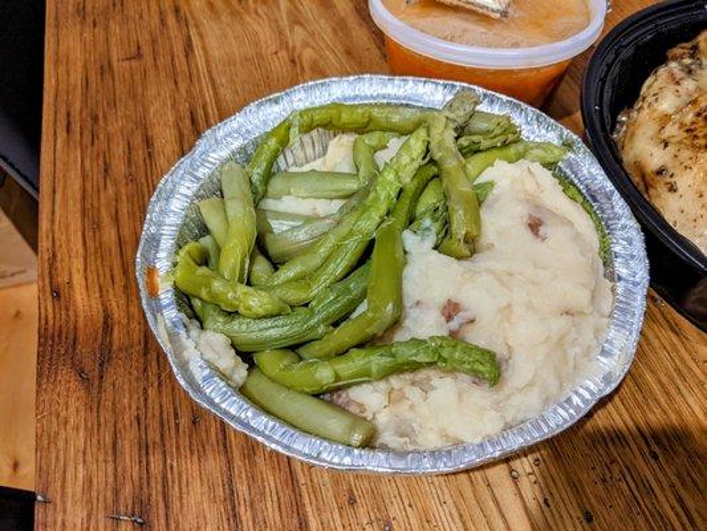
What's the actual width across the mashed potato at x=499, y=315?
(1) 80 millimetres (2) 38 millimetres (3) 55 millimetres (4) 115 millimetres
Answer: (4) 115 millimetres
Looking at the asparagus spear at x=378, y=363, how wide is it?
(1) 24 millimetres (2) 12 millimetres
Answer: (2) 12 millimetres
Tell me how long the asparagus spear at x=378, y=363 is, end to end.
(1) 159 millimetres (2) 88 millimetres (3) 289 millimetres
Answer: (2) 88 millimetres
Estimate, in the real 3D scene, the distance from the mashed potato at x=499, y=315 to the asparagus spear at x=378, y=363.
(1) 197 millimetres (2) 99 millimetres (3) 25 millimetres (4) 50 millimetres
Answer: (4) 50 millimetres
